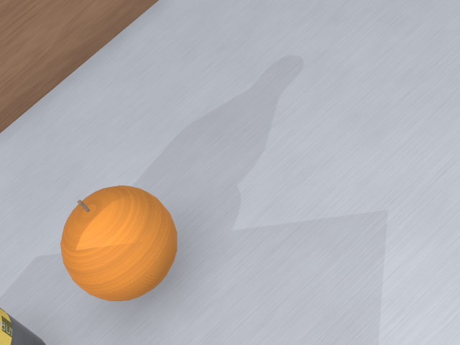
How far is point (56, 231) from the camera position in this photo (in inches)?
22.09

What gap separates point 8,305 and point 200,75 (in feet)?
0.856

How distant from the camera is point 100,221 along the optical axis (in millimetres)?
420

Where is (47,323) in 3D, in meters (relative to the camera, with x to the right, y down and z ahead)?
(-0.134, 0.111, 0.490)

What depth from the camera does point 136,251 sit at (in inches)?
16.42

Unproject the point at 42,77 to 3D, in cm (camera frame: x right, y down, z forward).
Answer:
(-20.7, -10.5, 73.6)

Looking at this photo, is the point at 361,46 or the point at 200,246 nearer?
the point at 200,246

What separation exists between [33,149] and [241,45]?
238 mm

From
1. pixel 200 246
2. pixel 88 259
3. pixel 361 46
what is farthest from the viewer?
pixel 361 46

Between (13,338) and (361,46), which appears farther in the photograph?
(361,46)

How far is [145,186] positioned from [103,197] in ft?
0.359

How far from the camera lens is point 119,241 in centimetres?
41.5

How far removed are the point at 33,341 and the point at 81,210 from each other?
0.102m

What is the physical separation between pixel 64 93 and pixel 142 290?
35.6 cm

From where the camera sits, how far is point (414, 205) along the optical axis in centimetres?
40.2

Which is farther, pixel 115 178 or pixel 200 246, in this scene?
pixel 115 178

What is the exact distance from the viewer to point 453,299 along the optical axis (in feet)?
1.148

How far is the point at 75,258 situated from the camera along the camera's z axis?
0.423 metres

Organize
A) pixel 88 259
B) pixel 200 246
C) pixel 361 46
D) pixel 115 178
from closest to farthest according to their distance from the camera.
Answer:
pixel 88 259 < pixel 200 246 < pixel 361 46 < pixel 115 178

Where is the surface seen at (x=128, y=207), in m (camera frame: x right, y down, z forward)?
(-0.065, 0.022, 0.425)

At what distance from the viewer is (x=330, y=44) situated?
55.2 centimetres

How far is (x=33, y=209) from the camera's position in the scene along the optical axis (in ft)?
1.972

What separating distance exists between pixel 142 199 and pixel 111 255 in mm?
44
